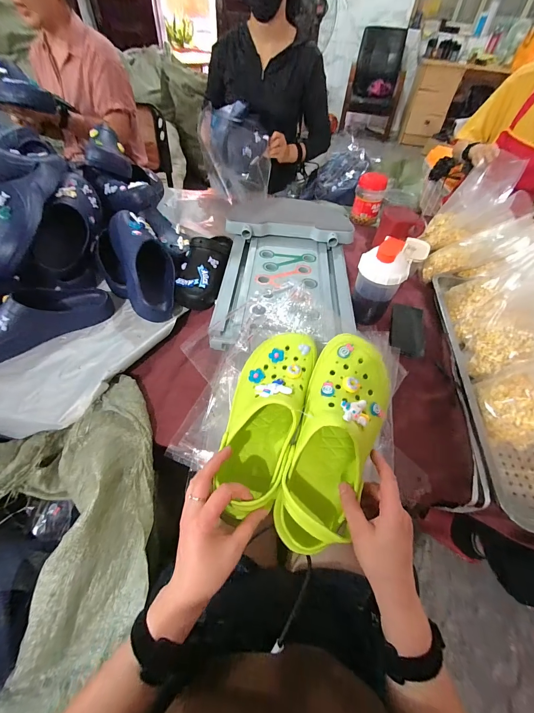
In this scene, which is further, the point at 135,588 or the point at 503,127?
the point at 503,127

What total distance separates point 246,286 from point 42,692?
71.3cm

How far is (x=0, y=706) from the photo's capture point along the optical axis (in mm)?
371

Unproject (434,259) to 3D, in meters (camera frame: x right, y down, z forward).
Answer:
(0.476, -0.275, 0.829)

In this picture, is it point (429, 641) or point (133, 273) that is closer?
point (429, 641)

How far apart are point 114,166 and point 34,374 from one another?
23.85 inches

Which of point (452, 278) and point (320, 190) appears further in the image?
point (320, 190)

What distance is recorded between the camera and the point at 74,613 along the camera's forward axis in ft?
1.389

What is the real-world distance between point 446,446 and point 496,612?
92.7 centimetres

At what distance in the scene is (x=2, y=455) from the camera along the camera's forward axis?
1.813 feet

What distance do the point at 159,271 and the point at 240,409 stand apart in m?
0.420

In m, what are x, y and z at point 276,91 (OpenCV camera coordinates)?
(0.036, -0.996, 1.096)

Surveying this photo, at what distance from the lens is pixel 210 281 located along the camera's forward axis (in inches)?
27.20

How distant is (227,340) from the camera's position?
0.597 meters

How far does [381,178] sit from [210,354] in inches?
33.33

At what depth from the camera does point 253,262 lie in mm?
742

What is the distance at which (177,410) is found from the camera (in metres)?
0.545

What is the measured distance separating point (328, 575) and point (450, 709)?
199 mm

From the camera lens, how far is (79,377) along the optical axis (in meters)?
0.587

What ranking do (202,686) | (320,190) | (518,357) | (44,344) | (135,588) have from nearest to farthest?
(202,686) < (135,588) < (518,357) < (44,344) < (320,190)

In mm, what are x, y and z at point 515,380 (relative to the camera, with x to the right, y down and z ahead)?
(425, 42, 498)

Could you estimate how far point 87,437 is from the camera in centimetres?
50.5

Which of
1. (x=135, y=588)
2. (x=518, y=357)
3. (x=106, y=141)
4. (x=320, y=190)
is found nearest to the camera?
(x=135, y=588)
